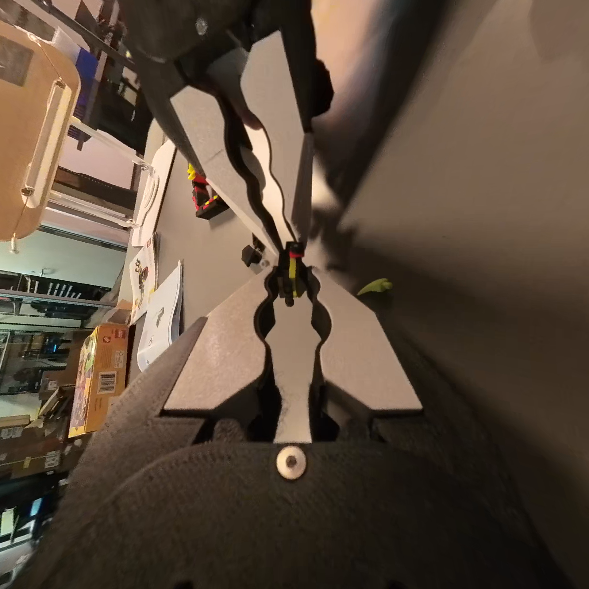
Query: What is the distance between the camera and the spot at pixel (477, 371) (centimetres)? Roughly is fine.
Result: 10 cm
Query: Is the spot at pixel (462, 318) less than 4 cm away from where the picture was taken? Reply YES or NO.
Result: NO
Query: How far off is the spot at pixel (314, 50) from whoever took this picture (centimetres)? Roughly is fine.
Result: 11 cm
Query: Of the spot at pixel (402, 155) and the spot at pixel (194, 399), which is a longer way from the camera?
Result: the spot at pixel (402, 155)
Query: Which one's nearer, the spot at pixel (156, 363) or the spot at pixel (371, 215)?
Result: the spot at pixel (156, 363)
